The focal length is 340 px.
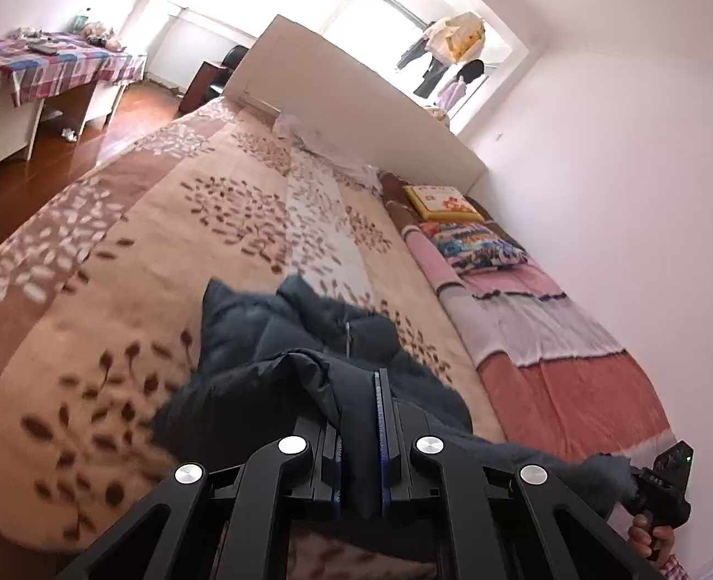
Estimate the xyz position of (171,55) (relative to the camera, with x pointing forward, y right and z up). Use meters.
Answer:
(2.442, -1.901, 2.435)

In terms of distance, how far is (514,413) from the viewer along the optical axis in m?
0.720

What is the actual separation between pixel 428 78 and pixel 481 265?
265.3cm

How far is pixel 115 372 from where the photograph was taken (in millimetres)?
290

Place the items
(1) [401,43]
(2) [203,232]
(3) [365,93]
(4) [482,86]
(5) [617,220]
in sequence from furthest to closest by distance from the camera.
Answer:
(1) [401,43]
(4) [482,86]
(3) [365,93]
(5) [617,220]
(2) [203,232]

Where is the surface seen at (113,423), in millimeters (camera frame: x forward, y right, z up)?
(249, -240, -128)

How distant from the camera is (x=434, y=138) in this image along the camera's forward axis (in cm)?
205.7

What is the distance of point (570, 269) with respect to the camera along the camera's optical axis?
55.77 inches

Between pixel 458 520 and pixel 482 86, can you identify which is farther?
pixel 482 86

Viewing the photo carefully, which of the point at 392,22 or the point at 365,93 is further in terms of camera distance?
the point at 392,22

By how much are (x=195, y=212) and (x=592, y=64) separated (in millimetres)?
2745

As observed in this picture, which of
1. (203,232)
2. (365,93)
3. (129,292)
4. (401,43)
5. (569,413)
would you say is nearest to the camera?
(129,292)

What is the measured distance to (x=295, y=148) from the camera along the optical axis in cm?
155.4

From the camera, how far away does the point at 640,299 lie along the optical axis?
1034 millimetres

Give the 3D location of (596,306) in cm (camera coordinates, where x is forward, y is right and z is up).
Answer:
(122.0, 106.3, -6.1)

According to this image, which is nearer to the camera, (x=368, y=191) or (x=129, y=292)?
(x=129, y=292)

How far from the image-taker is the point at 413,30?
108.49 inches

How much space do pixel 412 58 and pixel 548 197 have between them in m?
2.255

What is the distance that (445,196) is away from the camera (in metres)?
1.829

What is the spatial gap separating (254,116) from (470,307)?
1.440 m

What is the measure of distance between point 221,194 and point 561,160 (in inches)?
75.79

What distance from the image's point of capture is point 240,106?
5.216ft

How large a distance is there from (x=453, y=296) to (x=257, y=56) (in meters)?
1.688
